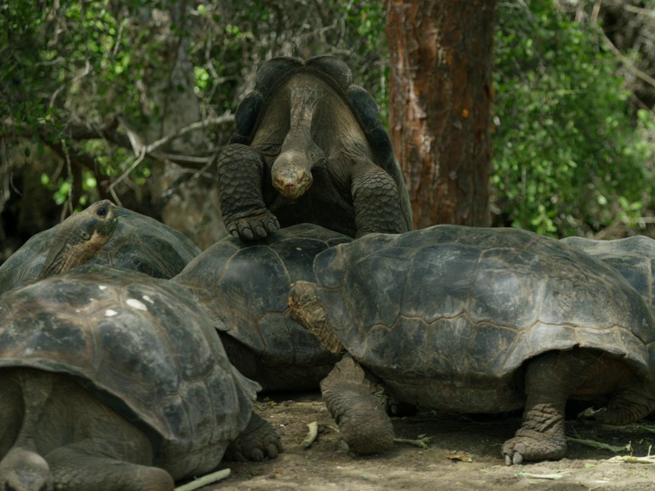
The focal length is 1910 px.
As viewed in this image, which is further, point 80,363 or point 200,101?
point 200,101

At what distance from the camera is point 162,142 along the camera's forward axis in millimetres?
17053

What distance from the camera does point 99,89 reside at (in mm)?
16575

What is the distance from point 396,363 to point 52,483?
2343 mm

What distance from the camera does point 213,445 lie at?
6.28 metres

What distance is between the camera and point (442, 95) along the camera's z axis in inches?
520

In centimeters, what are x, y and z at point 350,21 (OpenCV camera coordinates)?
(20, -198, 1685)

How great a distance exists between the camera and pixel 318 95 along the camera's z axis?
10.8 m

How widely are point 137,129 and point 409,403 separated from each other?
37.8 ft

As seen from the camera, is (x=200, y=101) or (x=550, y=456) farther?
(x=200, y=101)

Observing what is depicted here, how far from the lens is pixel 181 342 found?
6.19m

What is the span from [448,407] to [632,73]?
60.8 feet

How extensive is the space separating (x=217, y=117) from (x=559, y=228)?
4404 mm

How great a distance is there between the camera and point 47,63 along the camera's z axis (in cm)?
1484

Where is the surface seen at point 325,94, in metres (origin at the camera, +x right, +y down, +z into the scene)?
(-0.01, -0.87, 11.00)

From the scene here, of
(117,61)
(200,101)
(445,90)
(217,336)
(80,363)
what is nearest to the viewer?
(80,363)

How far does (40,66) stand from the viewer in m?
16.1

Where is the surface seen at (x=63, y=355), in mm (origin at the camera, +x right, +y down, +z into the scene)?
(-778, 324, 5600)

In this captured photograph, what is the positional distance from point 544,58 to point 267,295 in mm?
9378

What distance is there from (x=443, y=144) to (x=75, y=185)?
5652 millimetres

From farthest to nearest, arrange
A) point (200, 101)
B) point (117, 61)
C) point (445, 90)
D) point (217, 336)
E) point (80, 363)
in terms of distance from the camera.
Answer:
1. point (200, 101)
2. point (117, 61)
3. point (445, 90)
4. point (217, 336)
5. point (80, 363)

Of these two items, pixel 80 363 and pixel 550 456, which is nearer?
pixel 80 363

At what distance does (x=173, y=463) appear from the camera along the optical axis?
6.03 metres
